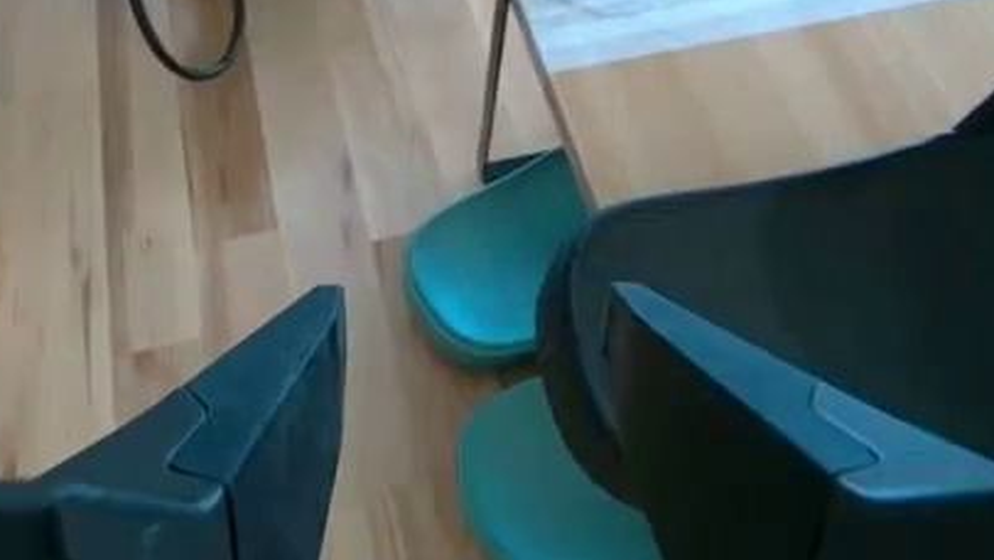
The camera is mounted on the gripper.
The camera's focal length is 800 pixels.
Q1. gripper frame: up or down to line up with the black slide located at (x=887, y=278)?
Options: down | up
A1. down

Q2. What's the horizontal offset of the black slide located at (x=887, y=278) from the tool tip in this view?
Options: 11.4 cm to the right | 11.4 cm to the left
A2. 11.4 cm to the right

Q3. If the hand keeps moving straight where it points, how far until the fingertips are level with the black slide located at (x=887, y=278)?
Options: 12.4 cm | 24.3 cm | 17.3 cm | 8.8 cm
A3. 8.8 cm

